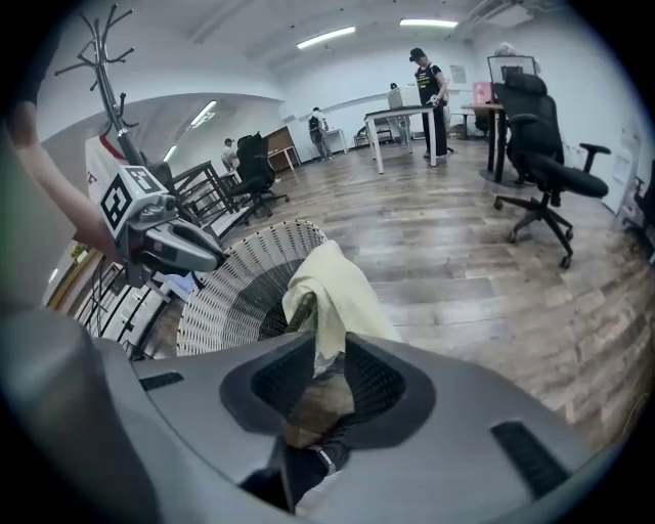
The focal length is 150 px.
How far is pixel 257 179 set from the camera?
155.6 cm

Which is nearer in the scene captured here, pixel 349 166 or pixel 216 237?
pixel 216 237

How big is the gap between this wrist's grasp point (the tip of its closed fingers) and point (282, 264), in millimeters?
445

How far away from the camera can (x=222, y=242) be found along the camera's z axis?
5.726ft

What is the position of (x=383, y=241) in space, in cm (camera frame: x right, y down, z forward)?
(31.3, -10.6, 87.2)

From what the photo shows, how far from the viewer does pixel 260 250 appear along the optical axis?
460 mm

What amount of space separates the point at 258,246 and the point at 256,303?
0.674 feet

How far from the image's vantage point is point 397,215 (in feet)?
3.341

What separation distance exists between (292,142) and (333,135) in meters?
1.348

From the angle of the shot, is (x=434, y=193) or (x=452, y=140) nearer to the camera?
(x=434, y=193)

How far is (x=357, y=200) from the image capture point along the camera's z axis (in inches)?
54.23

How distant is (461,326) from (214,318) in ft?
2.580

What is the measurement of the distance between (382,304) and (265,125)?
233.51 inches

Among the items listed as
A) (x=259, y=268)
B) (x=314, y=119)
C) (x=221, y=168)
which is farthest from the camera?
(x=314, y=119)

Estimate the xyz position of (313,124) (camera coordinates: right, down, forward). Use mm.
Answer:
(-449, -3787, 3514)

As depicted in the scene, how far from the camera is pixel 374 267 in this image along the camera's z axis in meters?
0.752

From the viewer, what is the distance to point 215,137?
3986 mm

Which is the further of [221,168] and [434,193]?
[221,168]

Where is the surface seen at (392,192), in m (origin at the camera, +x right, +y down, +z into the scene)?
(0.572, -0.603, 1.289)

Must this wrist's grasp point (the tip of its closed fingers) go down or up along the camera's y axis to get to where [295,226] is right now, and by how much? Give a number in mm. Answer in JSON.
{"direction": "up", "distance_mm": 147}

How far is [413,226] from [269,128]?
218.15 inches

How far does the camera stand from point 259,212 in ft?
6.834

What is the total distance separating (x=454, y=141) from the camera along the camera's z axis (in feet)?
8.546

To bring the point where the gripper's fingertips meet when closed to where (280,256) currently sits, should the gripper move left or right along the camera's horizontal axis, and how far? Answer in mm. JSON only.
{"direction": "left", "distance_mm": 155}

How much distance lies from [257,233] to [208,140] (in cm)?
718.2

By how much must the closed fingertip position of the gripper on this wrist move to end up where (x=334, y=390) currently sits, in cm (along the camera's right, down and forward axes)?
(2.1, 37.3, 30.5)

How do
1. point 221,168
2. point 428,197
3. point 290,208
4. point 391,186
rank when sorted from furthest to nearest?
point 221,168, point 290,208, point 391,186, point 428,197
